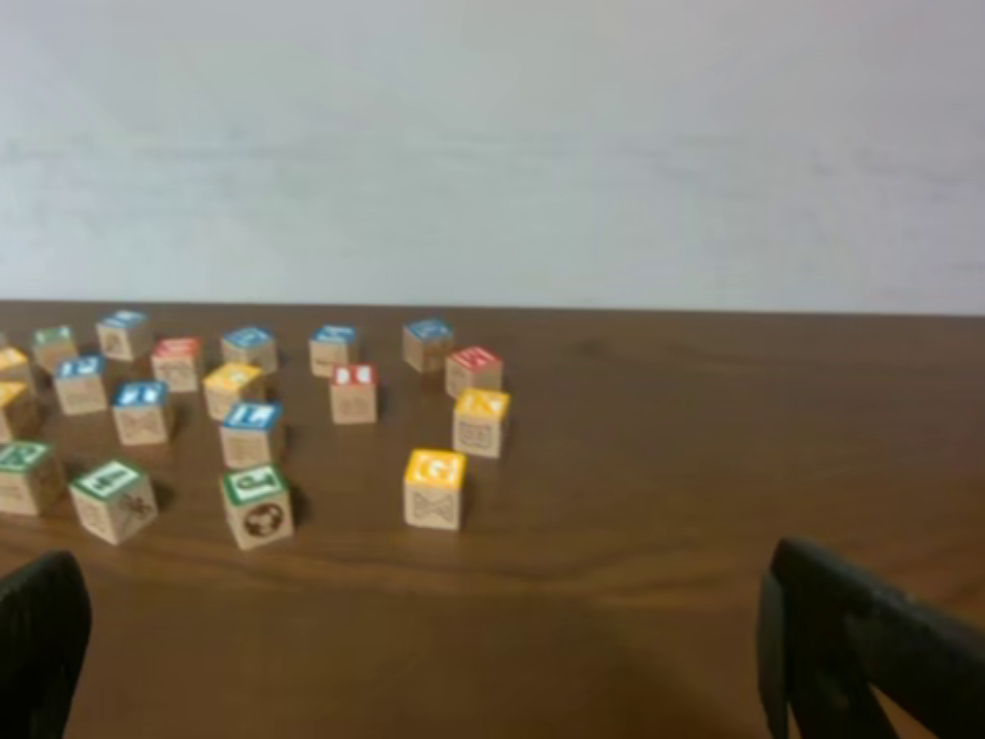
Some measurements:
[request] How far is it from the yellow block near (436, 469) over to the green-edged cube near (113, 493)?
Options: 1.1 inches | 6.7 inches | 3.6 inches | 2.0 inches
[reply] 6.7 inches
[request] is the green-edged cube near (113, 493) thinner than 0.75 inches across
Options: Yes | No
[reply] No
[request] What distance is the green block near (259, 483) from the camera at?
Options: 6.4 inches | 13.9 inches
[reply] 13.9 inches
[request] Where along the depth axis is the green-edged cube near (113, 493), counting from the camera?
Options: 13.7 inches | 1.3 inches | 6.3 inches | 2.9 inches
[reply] 13.7 inches
